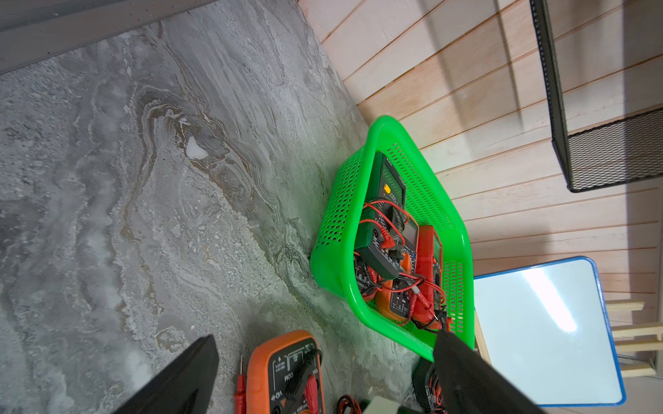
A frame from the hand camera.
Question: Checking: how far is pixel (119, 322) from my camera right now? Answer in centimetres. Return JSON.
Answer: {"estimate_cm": 17.1}

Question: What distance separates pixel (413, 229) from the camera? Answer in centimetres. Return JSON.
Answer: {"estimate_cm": 42.8}

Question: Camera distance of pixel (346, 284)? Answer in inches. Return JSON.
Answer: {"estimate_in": 8.3}

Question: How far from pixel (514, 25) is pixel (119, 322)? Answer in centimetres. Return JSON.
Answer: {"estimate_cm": 52.8}

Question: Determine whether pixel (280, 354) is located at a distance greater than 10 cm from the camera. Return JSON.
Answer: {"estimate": true}

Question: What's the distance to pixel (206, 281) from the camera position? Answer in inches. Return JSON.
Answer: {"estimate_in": 8.5}

